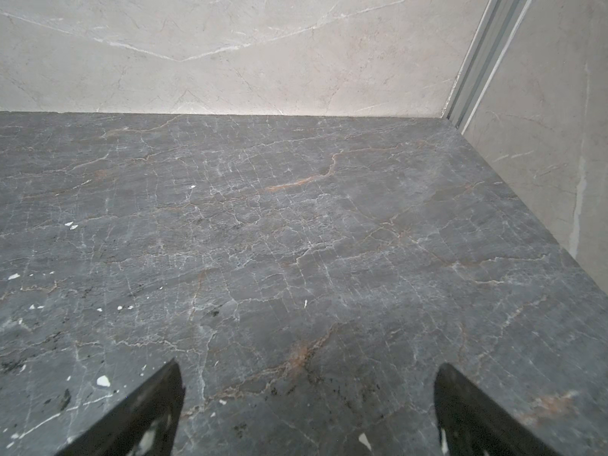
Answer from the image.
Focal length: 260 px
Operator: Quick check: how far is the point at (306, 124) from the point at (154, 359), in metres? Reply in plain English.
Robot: The vector from the point at (306, 124) to the point at (154, 359) has a length of 0.324 metres.
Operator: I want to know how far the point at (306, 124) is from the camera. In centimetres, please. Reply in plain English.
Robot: The camera sees the point at (306, 124) at a depth of 38.0 centimetres.
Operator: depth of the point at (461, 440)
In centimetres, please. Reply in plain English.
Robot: In this image, the depth of the point at (461, 440) is roughly 7.7 centimetres.
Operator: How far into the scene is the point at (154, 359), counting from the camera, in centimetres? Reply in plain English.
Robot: From where the picture was taken, the point at (154, 359) is about 16.8 centimetres away.
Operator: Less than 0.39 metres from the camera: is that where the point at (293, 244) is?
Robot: yep
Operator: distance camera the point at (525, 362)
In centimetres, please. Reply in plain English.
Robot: The depth of the point at (525, 362) is 17.2 centimetres.
